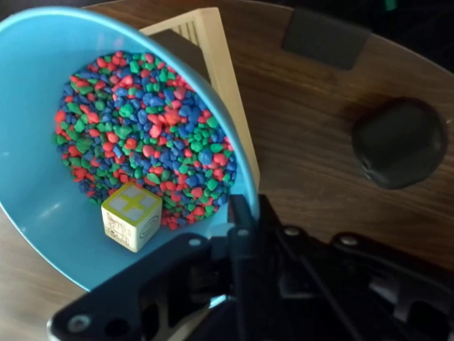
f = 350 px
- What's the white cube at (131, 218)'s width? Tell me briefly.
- Roughly 0.041 m.
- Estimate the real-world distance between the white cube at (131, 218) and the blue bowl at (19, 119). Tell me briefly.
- 0.091 m
